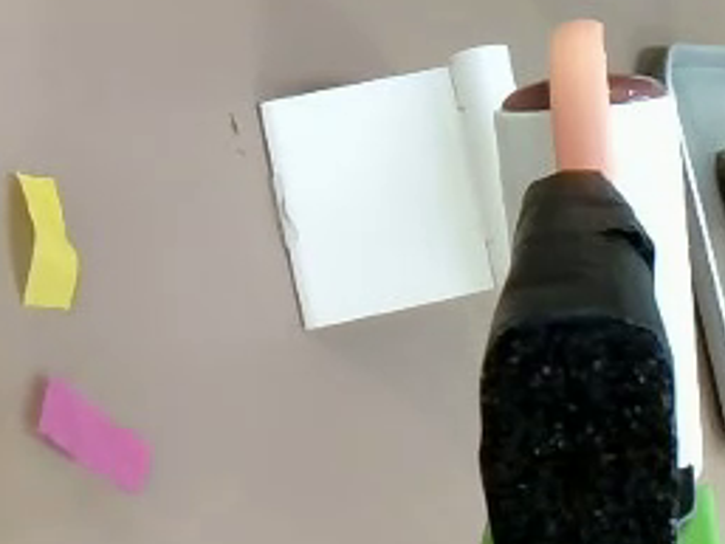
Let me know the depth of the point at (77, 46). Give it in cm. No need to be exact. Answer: 38 centimeters.
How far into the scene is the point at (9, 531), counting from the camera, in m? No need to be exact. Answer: 0.33 meters.
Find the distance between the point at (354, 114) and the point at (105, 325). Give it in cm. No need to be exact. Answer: 15 centimeters.
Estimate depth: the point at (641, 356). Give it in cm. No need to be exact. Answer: 9 centimeters.
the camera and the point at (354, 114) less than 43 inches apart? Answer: Yes.
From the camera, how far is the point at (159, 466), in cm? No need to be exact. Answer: 38 centimeters.
